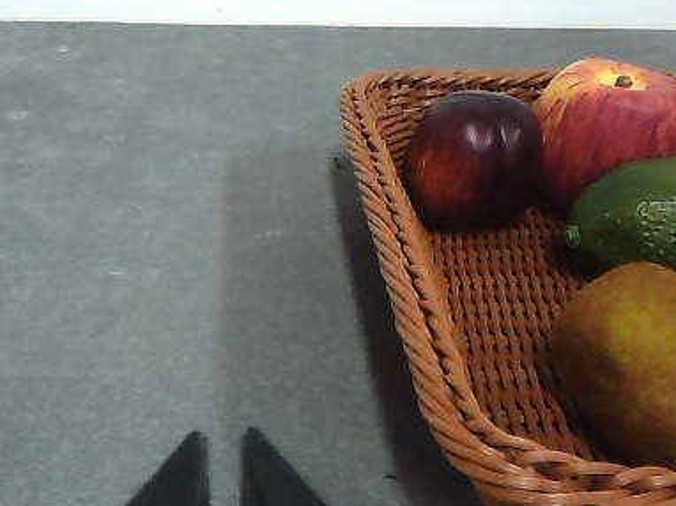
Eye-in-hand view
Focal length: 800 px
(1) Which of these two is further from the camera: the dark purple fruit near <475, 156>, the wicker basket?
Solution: the dark purple fruit
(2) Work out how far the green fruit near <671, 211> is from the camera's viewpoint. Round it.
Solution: about 13 in
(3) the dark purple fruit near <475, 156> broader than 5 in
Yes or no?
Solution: no
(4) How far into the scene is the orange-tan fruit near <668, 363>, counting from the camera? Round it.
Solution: about 10 in
